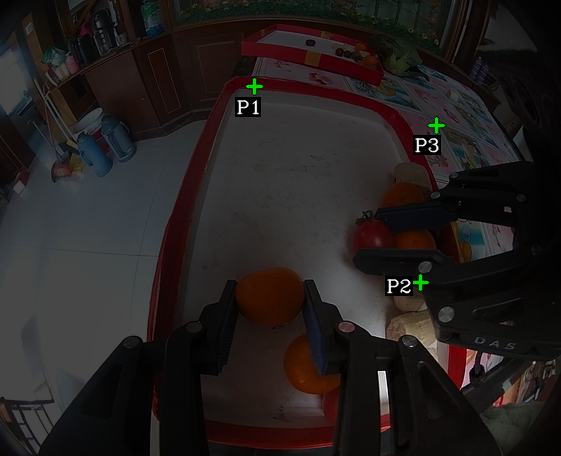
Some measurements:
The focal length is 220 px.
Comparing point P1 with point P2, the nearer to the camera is point P2.
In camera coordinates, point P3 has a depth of 245 mm.
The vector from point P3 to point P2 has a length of 332 mm.
